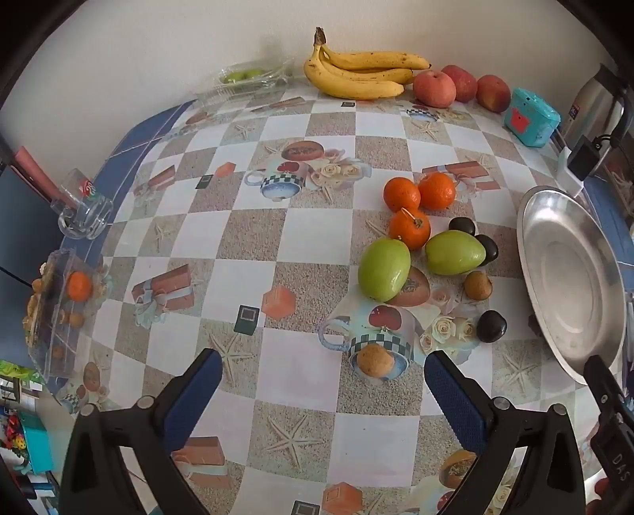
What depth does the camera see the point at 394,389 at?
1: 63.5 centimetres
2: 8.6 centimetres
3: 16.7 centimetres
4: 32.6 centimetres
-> 3: 16.7 centimetres
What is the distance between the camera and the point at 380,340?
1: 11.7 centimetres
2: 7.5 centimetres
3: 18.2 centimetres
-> 3: 18.2 centimetres
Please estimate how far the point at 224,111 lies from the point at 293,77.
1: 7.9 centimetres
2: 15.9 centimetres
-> 2: 15.9 centimetres
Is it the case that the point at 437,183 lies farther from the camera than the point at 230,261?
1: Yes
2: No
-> 2: No
